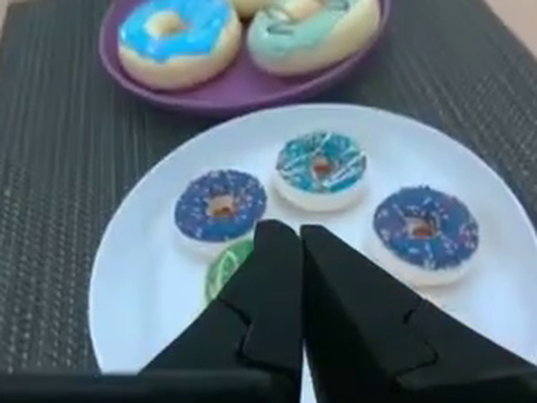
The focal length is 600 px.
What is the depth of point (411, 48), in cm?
39.0
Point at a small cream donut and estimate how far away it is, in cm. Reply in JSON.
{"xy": [179, 37], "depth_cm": 38.0}
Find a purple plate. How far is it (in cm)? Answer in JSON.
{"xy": [245, 96], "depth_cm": 37.0}
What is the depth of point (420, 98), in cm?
35.5
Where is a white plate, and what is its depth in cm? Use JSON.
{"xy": [148, 275], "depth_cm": 28.8}
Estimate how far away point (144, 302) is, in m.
0.278
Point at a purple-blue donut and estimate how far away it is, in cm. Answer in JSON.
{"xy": [221, 207], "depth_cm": 29.6}
